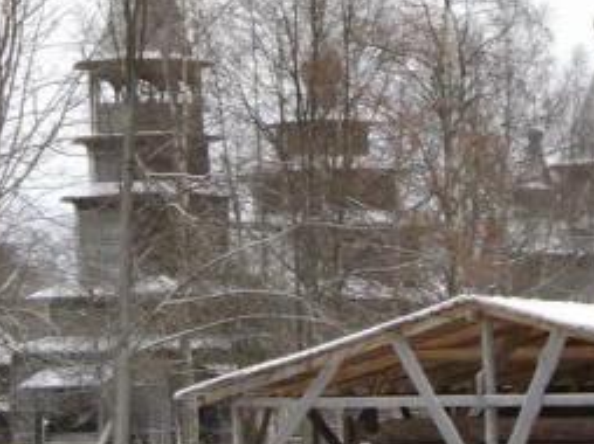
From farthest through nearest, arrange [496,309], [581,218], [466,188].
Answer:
[581,218] → [466,188] → [496,309]

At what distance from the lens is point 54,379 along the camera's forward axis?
52464 millimetres

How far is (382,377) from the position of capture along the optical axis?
2104 centimetres

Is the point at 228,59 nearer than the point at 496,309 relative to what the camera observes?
No

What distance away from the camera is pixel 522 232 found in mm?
38246

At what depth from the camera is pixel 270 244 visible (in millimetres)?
36160

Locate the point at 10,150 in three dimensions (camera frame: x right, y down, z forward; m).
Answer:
(-5.78, -1.44, 34.25)

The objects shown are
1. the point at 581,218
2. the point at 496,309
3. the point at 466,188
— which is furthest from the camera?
the point at 581,218

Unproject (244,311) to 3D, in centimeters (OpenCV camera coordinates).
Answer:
(-116, 198, 3725)

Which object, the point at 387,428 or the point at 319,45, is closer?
the point at 387,428

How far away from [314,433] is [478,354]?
2257 mm

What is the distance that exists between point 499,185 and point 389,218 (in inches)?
97.9

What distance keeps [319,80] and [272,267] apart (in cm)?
432

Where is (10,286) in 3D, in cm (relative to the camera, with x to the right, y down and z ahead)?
(-593, 133, 3517)

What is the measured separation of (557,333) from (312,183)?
19645 mm

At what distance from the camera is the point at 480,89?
121ft

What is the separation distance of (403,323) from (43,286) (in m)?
26.0

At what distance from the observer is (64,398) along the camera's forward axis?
5282cm

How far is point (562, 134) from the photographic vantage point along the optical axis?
43995 millimetres

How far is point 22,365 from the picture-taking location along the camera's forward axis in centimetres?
5091

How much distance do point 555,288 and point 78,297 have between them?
44.0ft

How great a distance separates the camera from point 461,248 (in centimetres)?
3403

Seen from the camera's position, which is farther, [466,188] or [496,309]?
[466,188]
